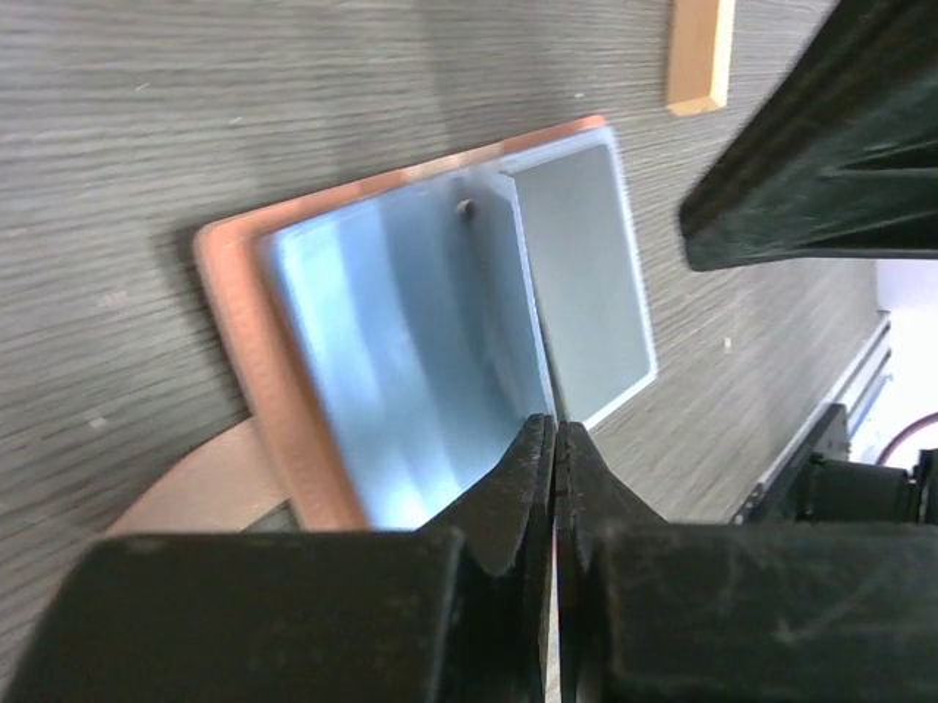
**Is the salmon card holder at <236, 306> on the left or right of the gripper as seen in the photo?**
left

